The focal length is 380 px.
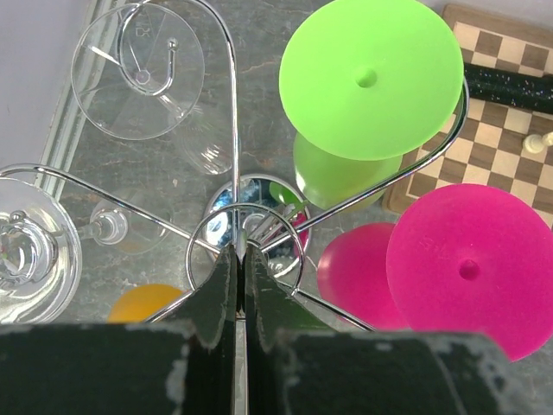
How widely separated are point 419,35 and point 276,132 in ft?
1.159

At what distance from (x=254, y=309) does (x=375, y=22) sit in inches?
5.68

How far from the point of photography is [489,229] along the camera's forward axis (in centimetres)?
17.1

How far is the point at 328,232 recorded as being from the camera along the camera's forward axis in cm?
50.8

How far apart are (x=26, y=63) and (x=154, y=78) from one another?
0.538 feet

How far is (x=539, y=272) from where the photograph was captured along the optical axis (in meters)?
0.163

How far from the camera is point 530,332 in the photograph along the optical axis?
15.9cm

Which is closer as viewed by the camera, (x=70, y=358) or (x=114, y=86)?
(x=70, y=358)

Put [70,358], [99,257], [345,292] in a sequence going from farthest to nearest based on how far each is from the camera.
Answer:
[99,257] > [345,292] > [70,358]

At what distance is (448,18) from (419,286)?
18.71 inches

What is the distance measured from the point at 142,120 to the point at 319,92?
1.312 feet

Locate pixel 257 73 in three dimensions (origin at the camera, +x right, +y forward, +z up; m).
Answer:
(-0.028, 0.519, 0.185)

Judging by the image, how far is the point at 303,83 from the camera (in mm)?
171

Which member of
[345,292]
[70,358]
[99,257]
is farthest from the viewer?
[99,257]

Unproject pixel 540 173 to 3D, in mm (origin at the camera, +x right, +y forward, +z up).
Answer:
(335, 500, 43)

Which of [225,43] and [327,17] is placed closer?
[327,17]

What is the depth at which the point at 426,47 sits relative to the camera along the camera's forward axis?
0.166m

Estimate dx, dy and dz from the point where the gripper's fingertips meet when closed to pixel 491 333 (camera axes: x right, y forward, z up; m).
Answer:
(0.103, 0.013, -0.034)

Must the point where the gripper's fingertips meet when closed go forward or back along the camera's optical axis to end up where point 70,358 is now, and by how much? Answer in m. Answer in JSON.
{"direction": "back", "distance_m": 0.118}

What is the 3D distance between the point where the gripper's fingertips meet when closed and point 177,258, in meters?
0.371

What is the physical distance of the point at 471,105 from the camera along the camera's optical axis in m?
0.502

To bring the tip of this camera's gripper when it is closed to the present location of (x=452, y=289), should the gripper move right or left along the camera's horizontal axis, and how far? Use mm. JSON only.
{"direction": "right", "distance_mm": 89}

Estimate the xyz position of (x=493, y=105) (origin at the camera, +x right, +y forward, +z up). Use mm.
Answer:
(279, 503, 132)

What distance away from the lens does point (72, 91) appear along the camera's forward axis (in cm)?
51.6

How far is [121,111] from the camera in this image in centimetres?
50.6

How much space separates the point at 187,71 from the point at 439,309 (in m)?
0.448
